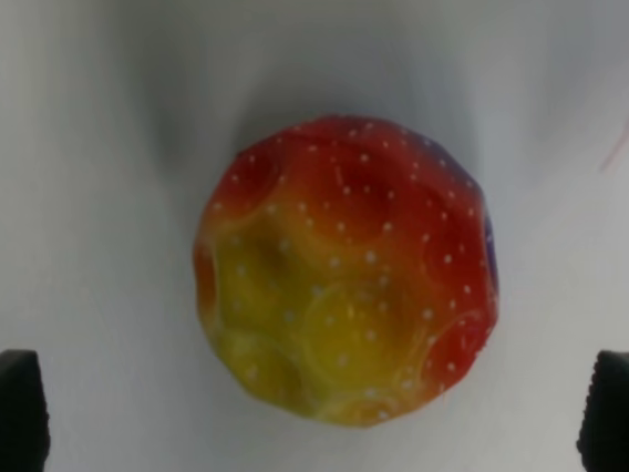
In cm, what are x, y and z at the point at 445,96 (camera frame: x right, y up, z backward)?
(3.3, 3.5, -17.2)

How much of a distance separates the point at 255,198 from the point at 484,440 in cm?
11.7

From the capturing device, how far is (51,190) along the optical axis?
0.570ft

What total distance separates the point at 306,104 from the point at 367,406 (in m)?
0.08

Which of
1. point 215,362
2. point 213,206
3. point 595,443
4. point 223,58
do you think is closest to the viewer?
point 595,443

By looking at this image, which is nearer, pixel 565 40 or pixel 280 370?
pixel 280 370

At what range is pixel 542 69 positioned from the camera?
17.2 cm

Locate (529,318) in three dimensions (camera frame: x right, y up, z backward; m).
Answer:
(0.061, -0.023, -0.193)

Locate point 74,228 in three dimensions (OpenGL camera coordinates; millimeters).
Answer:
(-63, 2, -177)

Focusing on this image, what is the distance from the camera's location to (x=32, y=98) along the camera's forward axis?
16.7cm

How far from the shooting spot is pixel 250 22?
16.4cm

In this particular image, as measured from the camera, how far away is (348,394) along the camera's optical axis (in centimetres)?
12.9

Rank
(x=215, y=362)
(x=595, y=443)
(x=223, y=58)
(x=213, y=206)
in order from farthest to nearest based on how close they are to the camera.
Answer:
(x=215, y=362)
(x=223, y=58)
(x=213, y=206)
(x=595, y=443)

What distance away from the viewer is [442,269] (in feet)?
0.41

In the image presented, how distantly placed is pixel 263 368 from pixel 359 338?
22mm

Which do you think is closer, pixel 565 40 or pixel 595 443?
pixel 595 443

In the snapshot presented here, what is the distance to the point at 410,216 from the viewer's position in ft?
0.41

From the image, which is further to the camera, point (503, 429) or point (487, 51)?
point (503, 429)

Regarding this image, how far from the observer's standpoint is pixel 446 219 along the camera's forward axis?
128 millimetres

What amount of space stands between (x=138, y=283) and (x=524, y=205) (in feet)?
0.35

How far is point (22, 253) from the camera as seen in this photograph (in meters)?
0.18

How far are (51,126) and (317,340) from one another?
0.303 ft

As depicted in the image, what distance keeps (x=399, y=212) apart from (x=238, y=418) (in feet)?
0.33
